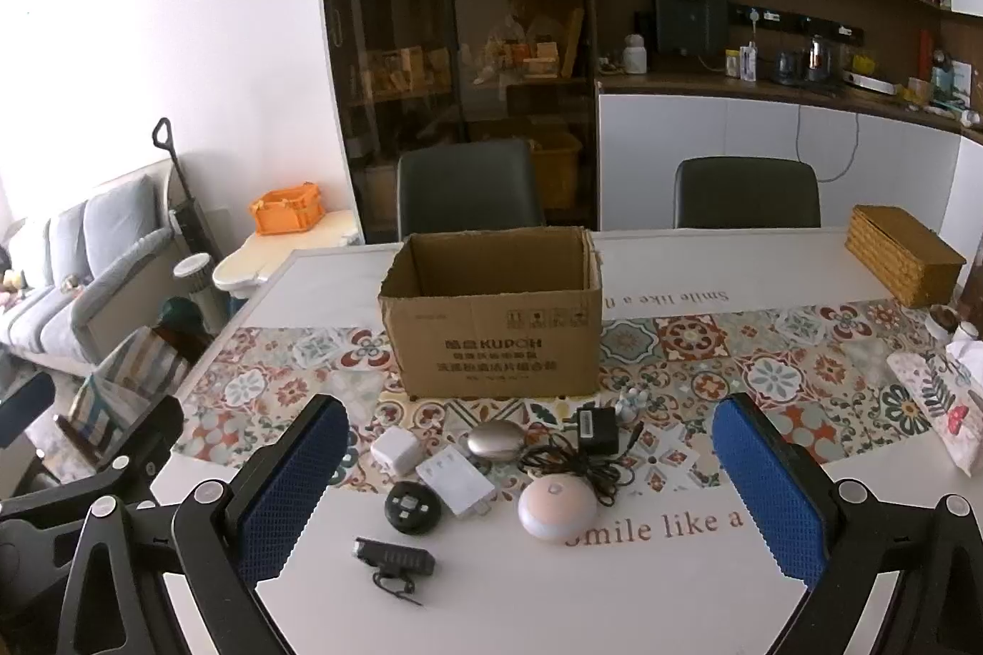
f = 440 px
[request] If the silver oval case at (x=497, y=440) and the open brown cardboard box at (x=494, y=338) were each packed in a box cut exactly to size, which box would the silver oval case at (x=497, y=440) go into, the bigger box or the smaller box?
[reply] the smaller box
[request] If held right in front of the wrist camera, which would block more of the view, the open brown cardboard box at (x=494, y=338) or the silver oval case at (x=497, y=440)?
[reply] the open brown cardboard box
